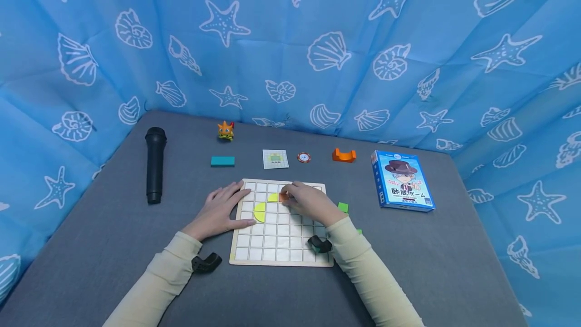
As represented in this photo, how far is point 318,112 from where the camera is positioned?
24.82 inches

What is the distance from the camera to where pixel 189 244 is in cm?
40.2

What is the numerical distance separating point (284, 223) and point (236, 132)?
350 millimetres

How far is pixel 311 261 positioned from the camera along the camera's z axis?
46.9 cm

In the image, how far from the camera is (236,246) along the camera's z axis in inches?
18.41

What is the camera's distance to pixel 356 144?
692 millimetres

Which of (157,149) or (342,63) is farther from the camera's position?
(157,149)

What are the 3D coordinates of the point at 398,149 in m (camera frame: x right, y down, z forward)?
(0.361, -0.048, 0.696)

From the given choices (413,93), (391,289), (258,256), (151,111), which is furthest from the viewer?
(151,111)

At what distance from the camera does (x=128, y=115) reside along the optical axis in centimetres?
60.2

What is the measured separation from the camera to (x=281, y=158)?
62.3cm

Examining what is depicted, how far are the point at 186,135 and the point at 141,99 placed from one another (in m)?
0.18

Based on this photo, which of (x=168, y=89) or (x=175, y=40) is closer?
(x=175, y=40)

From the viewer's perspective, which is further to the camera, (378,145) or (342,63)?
(378,145)

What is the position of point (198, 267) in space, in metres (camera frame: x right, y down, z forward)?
(-0.168, 0.222, 0.410)

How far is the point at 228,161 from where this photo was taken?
1.925ft

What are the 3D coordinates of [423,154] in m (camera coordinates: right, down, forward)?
(0.446, -0.028, 0.702)

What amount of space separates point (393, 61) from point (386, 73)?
0.03 m

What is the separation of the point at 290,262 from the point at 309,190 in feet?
0.58

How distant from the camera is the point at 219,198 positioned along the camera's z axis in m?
0.50

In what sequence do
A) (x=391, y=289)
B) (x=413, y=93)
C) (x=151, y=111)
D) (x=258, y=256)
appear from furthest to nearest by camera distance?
1. (x=151, y=111)
2. (x=413, y=93)
3. (x=258, y=256)
4. (x=391, y=289)

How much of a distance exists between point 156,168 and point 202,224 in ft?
0.73

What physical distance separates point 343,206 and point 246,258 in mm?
268
